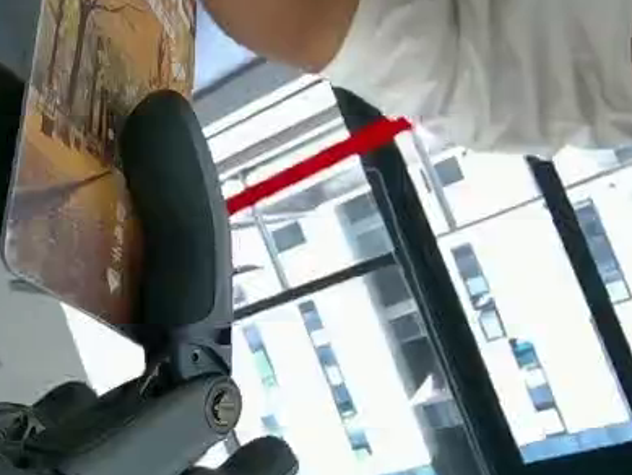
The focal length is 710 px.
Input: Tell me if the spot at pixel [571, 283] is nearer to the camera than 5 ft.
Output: No
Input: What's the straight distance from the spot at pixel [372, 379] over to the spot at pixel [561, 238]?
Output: 3.8 ft
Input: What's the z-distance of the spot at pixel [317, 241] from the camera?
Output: 12.9 ft
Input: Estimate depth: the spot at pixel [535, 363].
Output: 11.1 ft
